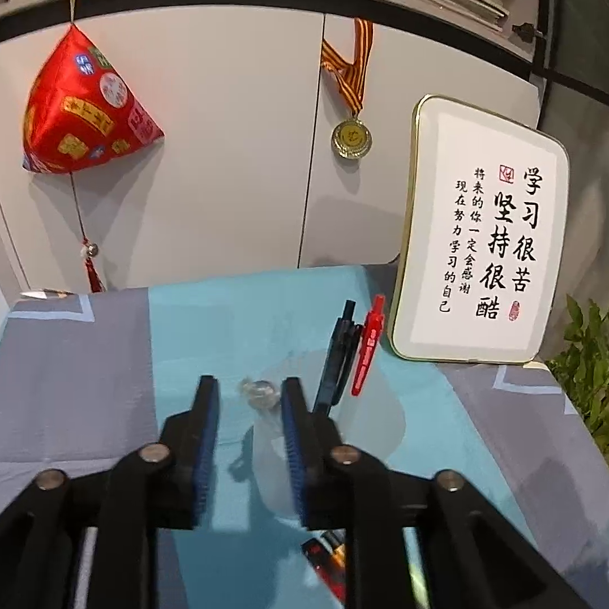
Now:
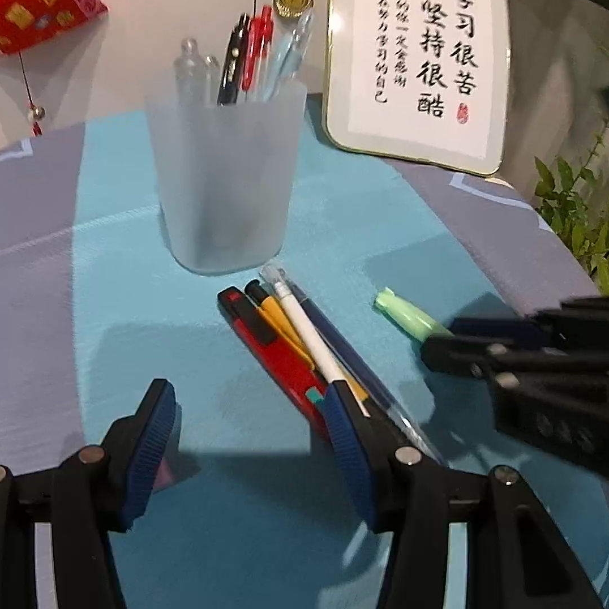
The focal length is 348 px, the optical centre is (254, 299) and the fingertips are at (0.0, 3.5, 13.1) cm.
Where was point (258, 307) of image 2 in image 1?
[332, 553]
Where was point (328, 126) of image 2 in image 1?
[393, 337]
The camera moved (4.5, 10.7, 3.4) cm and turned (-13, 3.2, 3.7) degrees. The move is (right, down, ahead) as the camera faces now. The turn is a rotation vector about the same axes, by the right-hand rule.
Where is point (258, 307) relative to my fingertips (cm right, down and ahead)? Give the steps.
In image 1: (332, 553)
Lens distortion: too large to triangulate
Estimated depth ≈ 16.5 cm
Right of the camera = (x − centre x) × depth / focal length = (258 − 254) × 16.5 / 348 = 0.2 cm
Down from the camera = (y − centre y) × depth / focal length = (307 − 299) × 16.5 / 348 = 0.4 cm
Offset = (right, down, depth) − fingertips = (0.2, 0.4, 16.5) − (0.0, 3.5, 13.1) = (0.2, -3.1, 3.4) cm
If I closed now, would that point be between the fingertips? no
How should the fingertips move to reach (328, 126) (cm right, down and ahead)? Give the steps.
In image 1: (393, 337)
Lens distortion: too large to triangulate
Estimated depth ≈ 26.5 cm
Right of the camera ≈ 6.3 cm
Down from the camera ≈ -14.7 cm
Offset = (right, down, depth) − fingertips = (6.3, -14.7, 26.5) − (0.0, 3.5, 13.1) = (6.3, -18.2, 13.4) cm
If I closed now, would that point be between the fingertips? no
